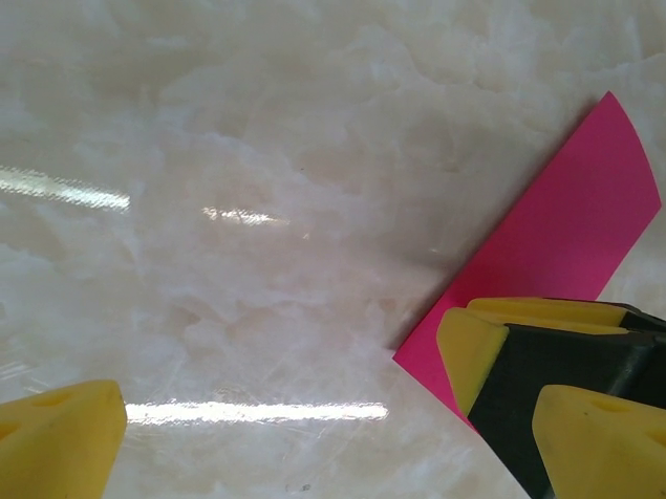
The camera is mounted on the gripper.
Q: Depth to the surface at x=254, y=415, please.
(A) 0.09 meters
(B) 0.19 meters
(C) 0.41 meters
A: B
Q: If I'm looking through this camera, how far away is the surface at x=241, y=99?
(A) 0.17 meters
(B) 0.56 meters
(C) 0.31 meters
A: A
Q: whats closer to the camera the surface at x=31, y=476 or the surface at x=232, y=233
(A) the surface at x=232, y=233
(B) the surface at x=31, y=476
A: B
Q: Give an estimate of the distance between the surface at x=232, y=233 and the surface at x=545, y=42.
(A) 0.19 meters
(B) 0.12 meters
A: A
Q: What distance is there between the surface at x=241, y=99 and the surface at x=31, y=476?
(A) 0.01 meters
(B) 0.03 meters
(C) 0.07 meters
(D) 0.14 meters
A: D
